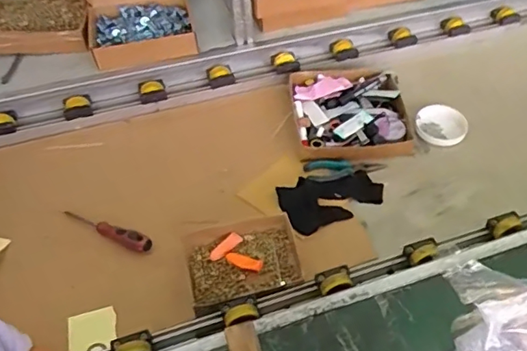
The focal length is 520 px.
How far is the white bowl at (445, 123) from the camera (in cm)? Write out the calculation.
Edges: (415, 125), (468, 125)
Actual size ≈ 10.8 cm
Apparent size = 468 - 415 = 53 px
Distance = focal length · actual size / apparent size = 520 · 10.8 / 53 = 106.0 cm
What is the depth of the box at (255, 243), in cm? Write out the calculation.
Edges: (188, 276), (297, 252)
Actual size ≈ 17.3 cm
Apparent size = √((297 - 188)² + (276 - 252)²) = 112 px
Distance = focal length · actual size / apparent size = 520 · 17.3 / 112 = 80.3 cm
